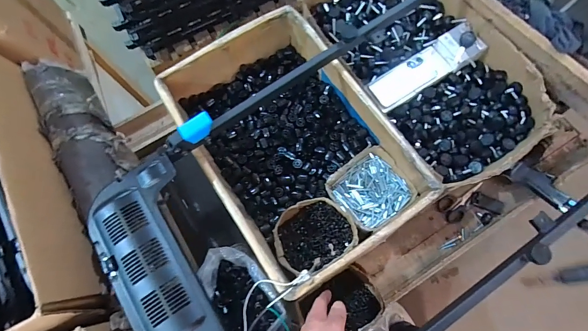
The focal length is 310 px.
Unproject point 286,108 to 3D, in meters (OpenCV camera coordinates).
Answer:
(-0.018, -0.137, 0.761)

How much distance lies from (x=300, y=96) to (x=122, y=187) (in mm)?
430

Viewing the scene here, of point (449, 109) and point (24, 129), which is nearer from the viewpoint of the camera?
point (24, 129)

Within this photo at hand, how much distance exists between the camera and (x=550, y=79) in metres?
0.683

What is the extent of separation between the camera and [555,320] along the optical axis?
4.166 ft

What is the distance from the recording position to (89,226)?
0.525m

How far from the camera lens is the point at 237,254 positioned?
1.863 ft

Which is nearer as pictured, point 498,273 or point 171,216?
point 498,273

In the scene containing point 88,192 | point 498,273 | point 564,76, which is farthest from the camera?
point 564,76

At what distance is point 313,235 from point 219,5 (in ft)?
4.461

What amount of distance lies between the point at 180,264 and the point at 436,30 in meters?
0.783

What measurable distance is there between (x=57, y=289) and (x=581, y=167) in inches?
43.17

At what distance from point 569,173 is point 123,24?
163.5cm

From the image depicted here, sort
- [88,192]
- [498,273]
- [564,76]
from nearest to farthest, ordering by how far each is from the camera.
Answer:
[498,273]
[88,192]
[564,76]

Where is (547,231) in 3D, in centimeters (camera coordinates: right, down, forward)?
(40.3, 10.4, 48.6)

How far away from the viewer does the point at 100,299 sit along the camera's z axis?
569mm

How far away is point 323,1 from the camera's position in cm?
80.9

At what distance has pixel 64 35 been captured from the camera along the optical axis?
2.865 feet

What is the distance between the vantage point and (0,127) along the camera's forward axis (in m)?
0.541

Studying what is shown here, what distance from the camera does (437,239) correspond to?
74.4 cm

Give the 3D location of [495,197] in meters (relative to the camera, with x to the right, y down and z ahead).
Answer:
(0.491, 0.078, 0.749)

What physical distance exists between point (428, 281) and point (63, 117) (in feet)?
4.477

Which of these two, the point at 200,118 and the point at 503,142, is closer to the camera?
the point at 200,118
